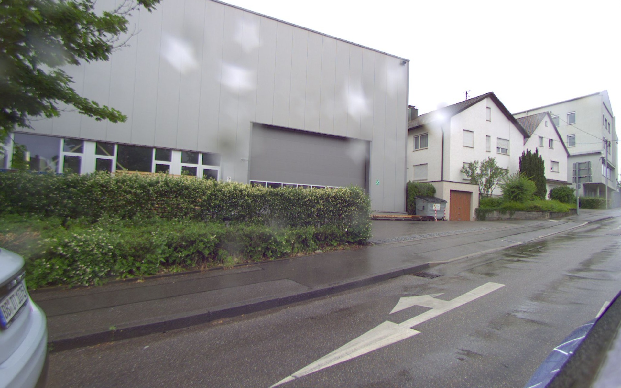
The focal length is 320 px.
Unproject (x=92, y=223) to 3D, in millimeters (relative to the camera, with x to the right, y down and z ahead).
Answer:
(-4252, 643, 6381)

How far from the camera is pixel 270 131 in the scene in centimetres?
1858

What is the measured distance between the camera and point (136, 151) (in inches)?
602

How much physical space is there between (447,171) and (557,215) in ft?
26.1

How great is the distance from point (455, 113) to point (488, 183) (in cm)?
625

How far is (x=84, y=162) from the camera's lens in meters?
14.4

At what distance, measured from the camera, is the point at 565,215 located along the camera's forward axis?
23.3 meters

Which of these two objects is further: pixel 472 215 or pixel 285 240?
pixel 472 215

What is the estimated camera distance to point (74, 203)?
6551 millimetres

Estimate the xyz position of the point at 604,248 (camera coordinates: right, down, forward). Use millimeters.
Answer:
(8882, 1673, 9570)

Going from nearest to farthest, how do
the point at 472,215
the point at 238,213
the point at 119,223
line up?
the point at 119,223 < the point at 238,213 < the point at 472,215

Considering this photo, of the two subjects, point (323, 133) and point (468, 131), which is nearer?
point (323, 133)

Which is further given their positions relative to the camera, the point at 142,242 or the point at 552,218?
the point at 552,218

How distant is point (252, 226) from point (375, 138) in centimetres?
1533

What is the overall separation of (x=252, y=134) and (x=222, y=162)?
2.47 meters

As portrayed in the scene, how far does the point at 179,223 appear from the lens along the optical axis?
679 centimetres

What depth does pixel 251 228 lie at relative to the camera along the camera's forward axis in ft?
22.9

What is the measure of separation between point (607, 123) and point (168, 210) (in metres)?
63.7

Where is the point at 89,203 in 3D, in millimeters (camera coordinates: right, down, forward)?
(-4520, 267, 6704)

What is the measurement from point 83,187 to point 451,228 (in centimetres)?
1345

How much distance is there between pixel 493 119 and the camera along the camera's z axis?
2928 centimetres

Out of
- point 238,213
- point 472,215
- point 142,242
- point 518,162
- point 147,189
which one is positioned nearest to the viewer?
point 142,242

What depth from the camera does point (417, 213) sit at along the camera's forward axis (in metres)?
22.5
